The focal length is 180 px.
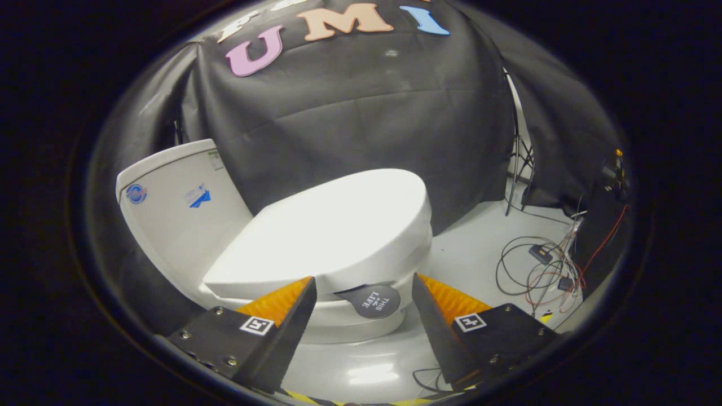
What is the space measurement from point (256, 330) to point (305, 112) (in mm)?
681

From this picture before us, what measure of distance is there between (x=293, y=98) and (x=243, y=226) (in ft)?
1.699

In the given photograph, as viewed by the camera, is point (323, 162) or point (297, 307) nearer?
point (297, 307)

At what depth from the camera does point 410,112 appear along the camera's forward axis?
536 mm

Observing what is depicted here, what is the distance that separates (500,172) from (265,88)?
3.746 feet

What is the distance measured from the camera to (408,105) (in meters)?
0.524

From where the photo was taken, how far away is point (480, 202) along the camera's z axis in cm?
88.9

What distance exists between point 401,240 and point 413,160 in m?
0.535

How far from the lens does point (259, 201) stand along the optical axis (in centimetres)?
69.6

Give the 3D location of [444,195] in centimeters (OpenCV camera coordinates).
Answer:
(32.4, -6.9, 71.0)

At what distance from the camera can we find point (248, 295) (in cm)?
18.7

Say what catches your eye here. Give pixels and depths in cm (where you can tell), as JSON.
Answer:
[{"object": "tank", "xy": [175, 208]}, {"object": "toilet lid", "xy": [338, 225]}, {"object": "floor", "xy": [467, 254], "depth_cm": 60.1}]

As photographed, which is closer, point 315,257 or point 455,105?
point 315,257

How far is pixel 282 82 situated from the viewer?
465 mm

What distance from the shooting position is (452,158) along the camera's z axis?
626mm

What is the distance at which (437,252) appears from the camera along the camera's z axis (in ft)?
2.182

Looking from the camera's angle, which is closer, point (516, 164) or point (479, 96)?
point (479, 96)

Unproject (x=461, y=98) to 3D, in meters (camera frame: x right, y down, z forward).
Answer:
(0.352, -0.470, 0.490)
